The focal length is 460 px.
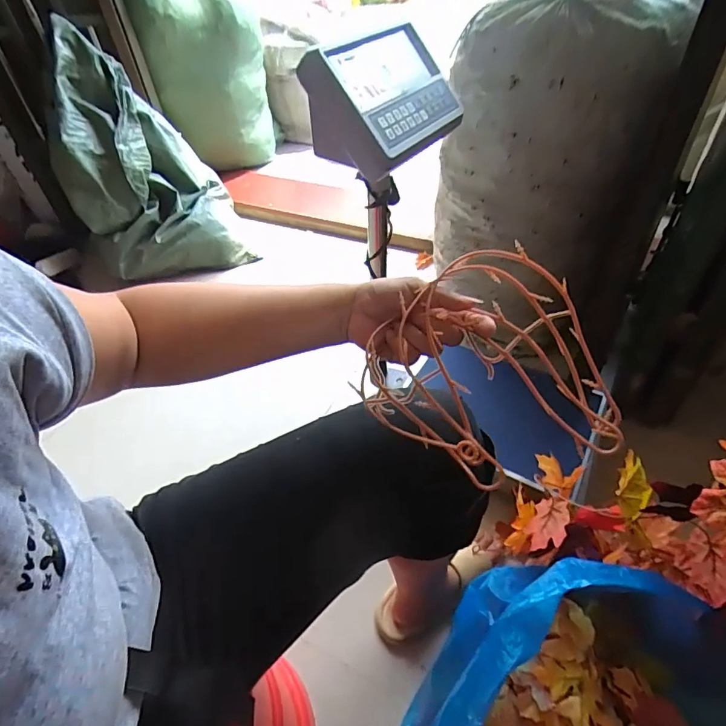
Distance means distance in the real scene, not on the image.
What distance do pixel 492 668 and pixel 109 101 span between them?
1.830 meters

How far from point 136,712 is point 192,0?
8.420ft

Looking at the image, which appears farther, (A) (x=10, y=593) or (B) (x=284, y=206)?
(B) (x=284, y=206)

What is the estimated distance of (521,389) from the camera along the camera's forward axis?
917 millimetres

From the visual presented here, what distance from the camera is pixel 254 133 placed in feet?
7.310

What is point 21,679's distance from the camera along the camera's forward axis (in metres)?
0.196

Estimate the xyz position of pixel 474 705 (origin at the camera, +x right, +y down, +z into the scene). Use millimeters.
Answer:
(122, 376, 507)

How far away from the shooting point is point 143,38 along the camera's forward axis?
1.918 m

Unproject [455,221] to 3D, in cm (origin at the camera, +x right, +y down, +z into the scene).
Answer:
(22.1, -33.8, 110.5)

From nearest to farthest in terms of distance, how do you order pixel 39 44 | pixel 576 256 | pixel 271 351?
1. pixel 271 351
2. pixel 576 256
3. pixel 39 44

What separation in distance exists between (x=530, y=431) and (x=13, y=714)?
900 mm

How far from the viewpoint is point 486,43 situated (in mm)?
843

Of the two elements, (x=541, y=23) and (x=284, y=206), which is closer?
(x=541, y=23)

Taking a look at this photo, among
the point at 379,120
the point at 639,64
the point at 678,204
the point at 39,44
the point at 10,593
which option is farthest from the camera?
the point at 39,44

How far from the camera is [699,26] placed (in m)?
0.612

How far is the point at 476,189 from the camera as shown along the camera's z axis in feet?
3.337

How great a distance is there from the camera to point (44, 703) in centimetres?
20.6

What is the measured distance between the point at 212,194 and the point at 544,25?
1273 millimetres

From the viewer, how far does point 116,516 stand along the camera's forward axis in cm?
45.2

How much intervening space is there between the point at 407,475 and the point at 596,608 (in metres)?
0.490

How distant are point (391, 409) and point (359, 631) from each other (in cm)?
57.6

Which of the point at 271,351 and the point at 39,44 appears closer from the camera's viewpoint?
the point at 271,351

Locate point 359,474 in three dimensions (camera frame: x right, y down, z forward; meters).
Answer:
(-0.004, 0.121, 0.502)
